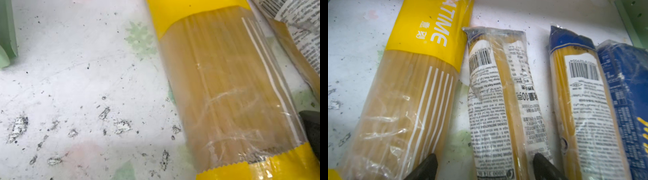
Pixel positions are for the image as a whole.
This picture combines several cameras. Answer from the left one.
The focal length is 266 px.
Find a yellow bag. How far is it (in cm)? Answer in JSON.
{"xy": [220, 63], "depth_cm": 17.5}
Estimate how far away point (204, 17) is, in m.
0.189
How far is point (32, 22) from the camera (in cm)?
21.4
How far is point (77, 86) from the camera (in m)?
0.196
